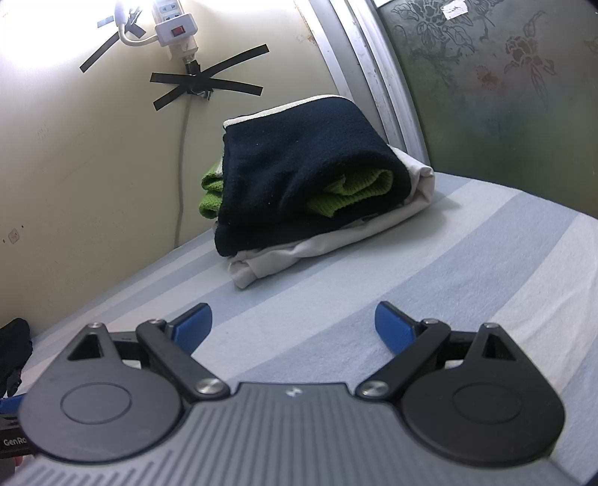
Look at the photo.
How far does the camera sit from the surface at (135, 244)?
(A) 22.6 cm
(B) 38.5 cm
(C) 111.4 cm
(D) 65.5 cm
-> (B) 38.5 cm
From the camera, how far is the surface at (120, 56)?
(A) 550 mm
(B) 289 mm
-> (B) 289 mm
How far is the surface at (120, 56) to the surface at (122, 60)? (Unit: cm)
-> 0.8 cm.
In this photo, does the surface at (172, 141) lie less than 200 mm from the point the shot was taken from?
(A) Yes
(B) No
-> (B) No
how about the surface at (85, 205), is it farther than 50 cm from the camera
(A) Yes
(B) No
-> (B) No
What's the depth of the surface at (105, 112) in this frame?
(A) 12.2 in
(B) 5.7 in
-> (A) 12.2 in
